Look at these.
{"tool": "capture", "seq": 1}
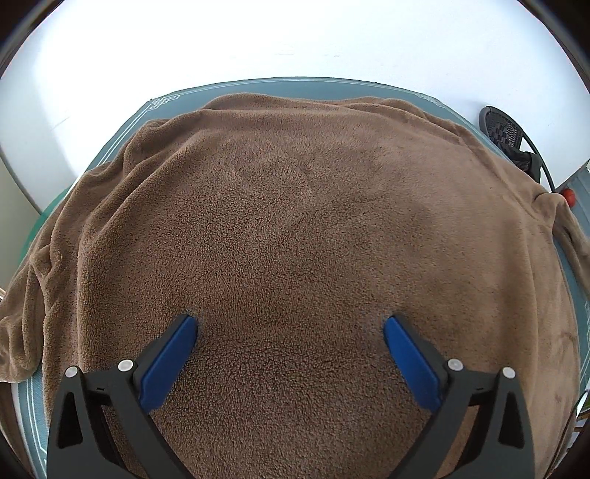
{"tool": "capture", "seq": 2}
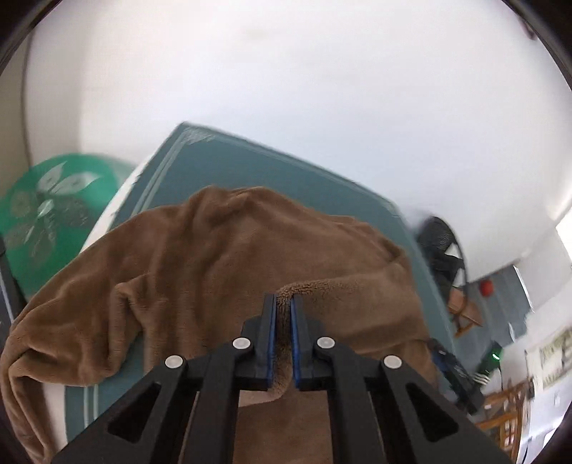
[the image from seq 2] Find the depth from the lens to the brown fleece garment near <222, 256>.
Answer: 24.3 cm.
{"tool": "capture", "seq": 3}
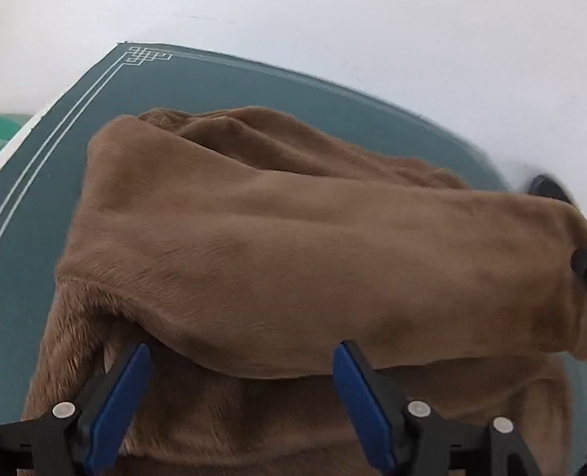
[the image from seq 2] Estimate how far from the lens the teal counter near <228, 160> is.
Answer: 43.9 cm.
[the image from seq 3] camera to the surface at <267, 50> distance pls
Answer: 48.2 cm.
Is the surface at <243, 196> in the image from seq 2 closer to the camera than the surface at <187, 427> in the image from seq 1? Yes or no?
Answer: No.
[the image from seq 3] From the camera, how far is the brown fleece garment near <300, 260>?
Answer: 15.7 cm.
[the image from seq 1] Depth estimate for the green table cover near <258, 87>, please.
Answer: 35.2 cm.
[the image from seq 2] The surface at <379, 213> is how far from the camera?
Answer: 60.6 cm.
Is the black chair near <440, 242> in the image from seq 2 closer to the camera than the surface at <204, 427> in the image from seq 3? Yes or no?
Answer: No.
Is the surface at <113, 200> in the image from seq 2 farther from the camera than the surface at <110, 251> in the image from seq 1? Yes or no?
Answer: Yes.
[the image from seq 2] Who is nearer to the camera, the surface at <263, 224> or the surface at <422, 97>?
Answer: The surface at <263, 224>.
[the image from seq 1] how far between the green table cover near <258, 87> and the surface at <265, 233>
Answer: 37.3 cm.
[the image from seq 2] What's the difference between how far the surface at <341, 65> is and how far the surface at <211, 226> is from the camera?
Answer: 13.5 cm.
